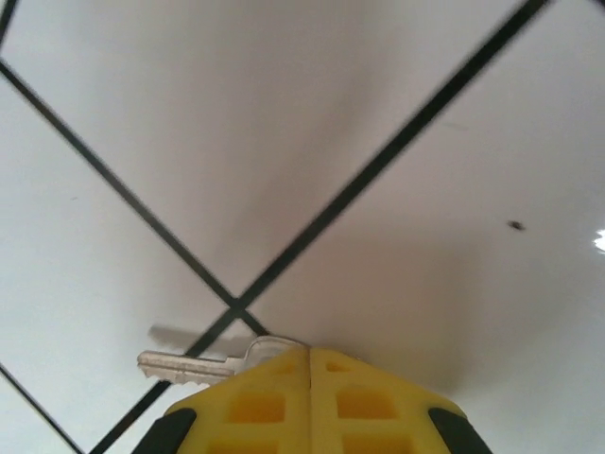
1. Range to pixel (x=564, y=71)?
About 6.6 centimetres.
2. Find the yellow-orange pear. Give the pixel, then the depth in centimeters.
Not visible.
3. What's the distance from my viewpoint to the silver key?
About 10.9 centimetres.
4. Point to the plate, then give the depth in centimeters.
No plate in this image.
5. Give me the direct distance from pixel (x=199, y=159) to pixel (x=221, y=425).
About 6.1 centimetres.
